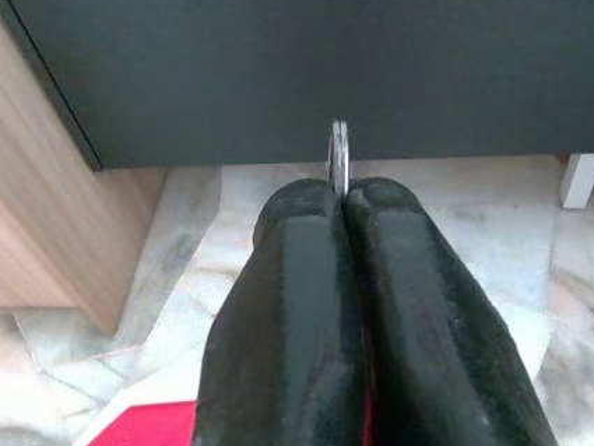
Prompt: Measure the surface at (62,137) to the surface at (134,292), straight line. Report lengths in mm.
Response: About 308 millimetres.

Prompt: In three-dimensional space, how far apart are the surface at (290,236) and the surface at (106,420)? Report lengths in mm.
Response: About 874 millimetres.

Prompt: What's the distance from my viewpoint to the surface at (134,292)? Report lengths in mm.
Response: About 984 millimetres.

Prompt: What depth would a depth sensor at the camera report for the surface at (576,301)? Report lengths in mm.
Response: About 853 millimetres.

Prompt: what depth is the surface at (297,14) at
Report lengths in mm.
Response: About 638 millimetres.

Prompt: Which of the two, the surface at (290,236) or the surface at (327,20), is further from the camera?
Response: The surface at (327,20).

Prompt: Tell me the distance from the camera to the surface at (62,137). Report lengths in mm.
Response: About 799 millimetres.

